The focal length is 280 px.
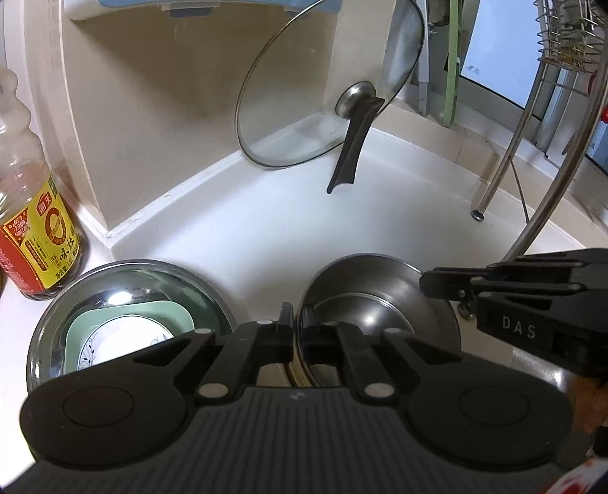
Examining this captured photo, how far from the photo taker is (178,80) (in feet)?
0.754

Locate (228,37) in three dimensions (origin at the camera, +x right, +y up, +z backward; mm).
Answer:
(-75, 223, -247)

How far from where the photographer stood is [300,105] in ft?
1.476

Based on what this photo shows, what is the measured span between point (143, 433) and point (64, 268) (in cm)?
29.9

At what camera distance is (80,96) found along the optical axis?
0.501 feet

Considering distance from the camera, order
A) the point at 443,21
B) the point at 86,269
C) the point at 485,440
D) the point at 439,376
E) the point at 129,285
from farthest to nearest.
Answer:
the point at 443,21
the point at 86,269
the point at 129,285
the point at 439,376
the point at 485,440

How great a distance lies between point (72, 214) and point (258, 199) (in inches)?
10.31

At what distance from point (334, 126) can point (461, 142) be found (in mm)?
251

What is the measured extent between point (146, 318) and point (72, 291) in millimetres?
91

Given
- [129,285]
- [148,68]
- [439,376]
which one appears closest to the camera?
[439,376]

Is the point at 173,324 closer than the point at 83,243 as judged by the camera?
Yes

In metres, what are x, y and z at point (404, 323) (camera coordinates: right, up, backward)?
(0.079, -0.061, -0.192)

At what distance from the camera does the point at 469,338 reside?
277 millimetres

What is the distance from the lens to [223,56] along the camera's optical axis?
259 millimetres

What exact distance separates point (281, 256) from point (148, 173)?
0.178 metres

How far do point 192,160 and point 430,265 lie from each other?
1.093ft

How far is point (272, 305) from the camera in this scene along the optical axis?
28.4cm

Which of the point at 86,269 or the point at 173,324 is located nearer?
the point at 173,324

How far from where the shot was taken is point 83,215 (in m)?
0.258

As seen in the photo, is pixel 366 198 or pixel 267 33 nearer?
pixel 267 33

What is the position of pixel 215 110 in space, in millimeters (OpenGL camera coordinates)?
(-95, 153, -299)

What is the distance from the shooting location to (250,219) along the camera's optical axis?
1.215 ft

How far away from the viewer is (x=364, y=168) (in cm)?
50.5
